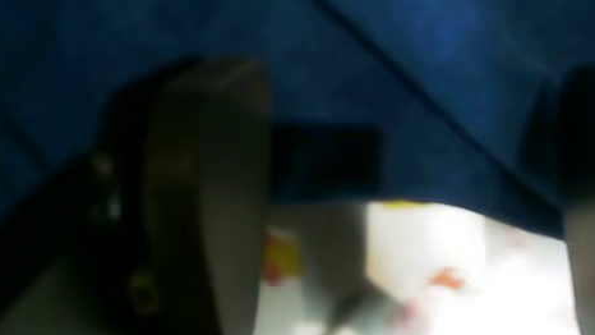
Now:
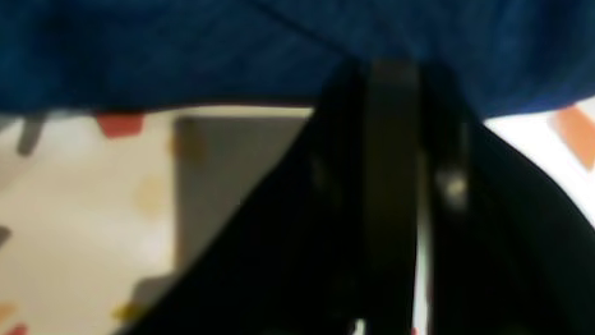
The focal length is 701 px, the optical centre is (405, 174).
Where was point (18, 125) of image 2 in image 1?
[319, 326]
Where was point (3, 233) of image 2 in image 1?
out of view
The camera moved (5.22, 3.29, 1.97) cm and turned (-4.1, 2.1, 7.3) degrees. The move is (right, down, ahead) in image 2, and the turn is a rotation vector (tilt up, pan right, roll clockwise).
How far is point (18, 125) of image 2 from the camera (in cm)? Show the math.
Match in image 1: (319, 326)
Lens distortion: small
With the camera's turn undone = (319, 326) rotated by (4.1, -2.1, -7.3) degrees = (311, 286)
Disparity in x = 311 − 18 = 293 px
Pixels from centre = 311 − 405 = -94 px
Depth = (focal length × move right − pixels from centre × move ahead) ÷ disparity = (701 × 5.22 − (-94) × 1.97) ÷ 293 = (3659.22 − (-185.18)) ÷ 293 = 3844.4 ÷ 293 = 13.1 cm
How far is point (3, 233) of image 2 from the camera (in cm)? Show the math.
Match in image 1: out of view, so can't triangulate
Depth ≈ 13.0 cm
